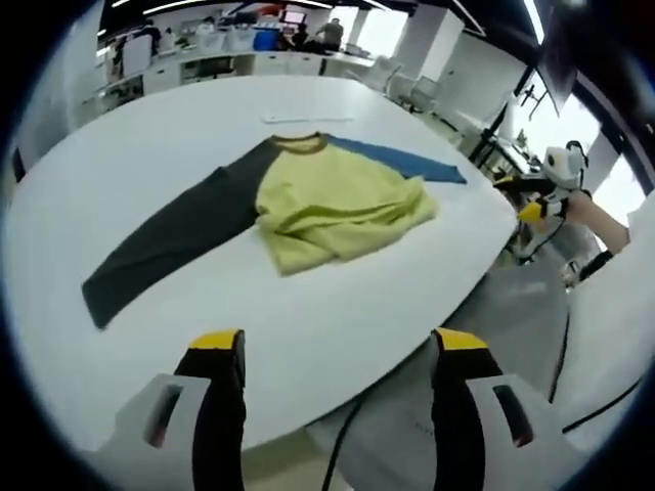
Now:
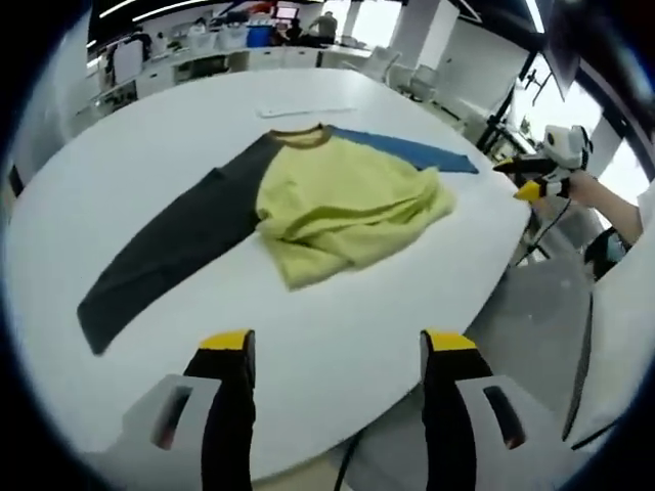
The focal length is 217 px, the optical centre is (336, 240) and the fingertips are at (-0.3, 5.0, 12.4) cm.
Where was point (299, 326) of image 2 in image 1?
[288, 308]
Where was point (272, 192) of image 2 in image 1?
[271, 192]
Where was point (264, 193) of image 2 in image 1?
[264, 192]
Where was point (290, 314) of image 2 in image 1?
[281, 300]
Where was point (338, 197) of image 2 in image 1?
[329, 199]
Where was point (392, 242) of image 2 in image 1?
[375, 240]
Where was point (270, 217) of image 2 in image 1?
[268, 213]
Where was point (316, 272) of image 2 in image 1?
[306, 261]
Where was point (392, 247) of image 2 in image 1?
[375, 244]
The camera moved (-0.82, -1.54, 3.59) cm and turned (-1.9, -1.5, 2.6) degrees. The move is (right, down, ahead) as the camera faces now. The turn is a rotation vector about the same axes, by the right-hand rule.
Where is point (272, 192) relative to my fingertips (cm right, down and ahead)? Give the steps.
Match in image 1: (271, 192)
Lens distortion: small
With the camera's turn undone = (271, 192) rotated by (1.9, 1.5, -2.6) degrees = (274, 188)
Disparity in y = 188 - 192 = -4 px, too small to triangulate
Estimated depth ≈ 28.9 cm
Right of the camera ≈ -8.9 cm
Down from the camera ≈ -6.6 cm
From the fingertips = (right, down, depth) - fingertips = (-8.9, -6.6, 28.9) - (-0.3, 5.0, 12.4) = (-8.6, -11.6, 16.5) cm
Between the fingers? no
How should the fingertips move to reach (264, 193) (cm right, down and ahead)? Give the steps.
Match in image 1: (264, 192)
Lens distortion: small
With the camera's turn undone = (264, 192) rotated by (1.9, 1.5, -2.6) degrees = (267, 188)
Disparity in y = 188 - 193 = -5 px, too small to triangulate
Estimated depth ≈ 28.7 cm
Right of the camera ≈ -10.0 cm
Down from the camera ≈ -6.5 cm
From the fingertips = (right, down, depth) - fingertips = (-10.0, -6.5, 28.7) - (-0.3, 5.0, 12.4) = (-9.7, -11.5, 16.3) cm
Between the fingers? no
